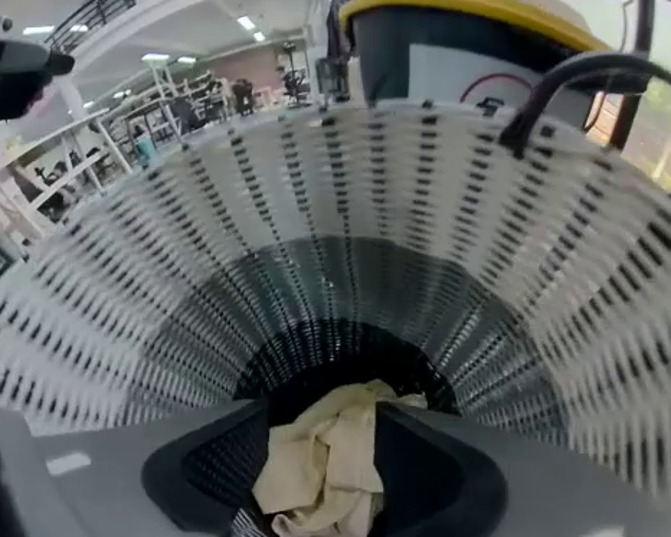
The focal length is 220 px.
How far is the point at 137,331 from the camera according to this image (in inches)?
6.42

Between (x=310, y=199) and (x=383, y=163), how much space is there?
0.265ft

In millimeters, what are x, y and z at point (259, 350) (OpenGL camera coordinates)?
(-123, -133, -326)

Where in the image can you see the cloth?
(295,490)

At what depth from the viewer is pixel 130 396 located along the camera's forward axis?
0.136m

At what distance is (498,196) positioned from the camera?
0.456ft

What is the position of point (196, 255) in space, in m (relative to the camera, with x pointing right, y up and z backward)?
(-0.154, 0.017, -0.218)

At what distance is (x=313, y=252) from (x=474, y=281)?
17.8 centimetres

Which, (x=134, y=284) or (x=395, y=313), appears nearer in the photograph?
(x=134, y=284)

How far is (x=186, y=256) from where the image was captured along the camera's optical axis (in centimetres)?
20.9

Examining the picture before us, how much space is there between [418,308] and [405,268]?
59 mm

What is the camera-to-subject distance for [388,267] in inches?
9.97

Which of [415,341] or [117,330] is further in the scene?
[415,341]

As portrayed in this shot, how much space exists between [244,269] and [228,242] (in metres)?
0.042

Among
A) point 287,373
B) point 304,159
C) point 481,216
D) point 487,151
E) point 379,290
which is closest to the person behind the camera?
point 487,151

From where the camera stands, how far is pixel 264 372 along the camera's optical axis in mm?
330

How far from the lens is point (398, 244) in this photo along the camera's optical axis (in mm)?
229

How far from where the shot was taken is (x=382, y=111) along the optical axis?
15.5 centimetres
